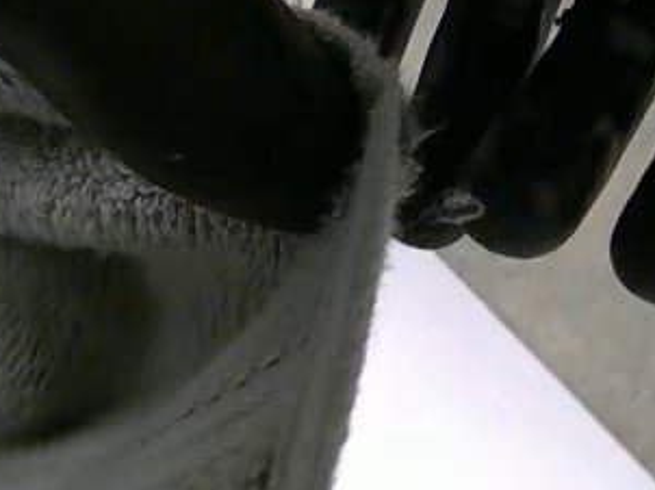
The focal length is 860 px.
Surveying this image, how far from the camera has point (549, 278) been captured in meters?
0.695

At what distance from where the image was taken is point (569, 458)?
0.570 metres

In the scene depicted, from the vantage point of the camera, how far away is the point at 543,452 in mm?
563

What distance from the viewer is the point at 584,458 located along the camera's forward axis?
580 mm

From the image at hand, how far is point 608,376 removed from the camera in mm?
647

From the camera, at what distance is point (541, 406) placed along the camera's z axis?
0.618m

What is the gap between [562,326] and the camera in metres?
0.681

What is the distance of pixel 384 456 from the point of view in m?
0.476

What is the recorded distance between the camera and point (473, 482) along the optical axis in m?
0.493
